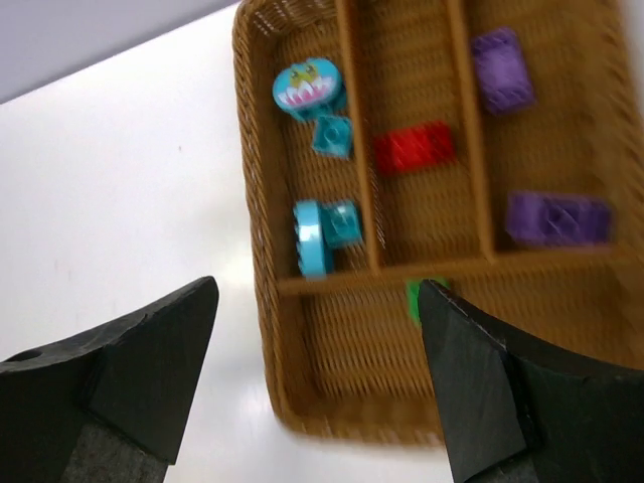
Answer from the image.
Is the gap between the camera and the spot at pixel x=164, y=346 smaller than 8.1 cm?
No

Give a pixel on any teal legos, and its distance along the optical axis in centimetres.
x=324, y=231, 35.1 cm

Need depth of the red lego from the camera. Use centimetres.
About 33.0 cm

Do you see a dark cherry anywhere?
No

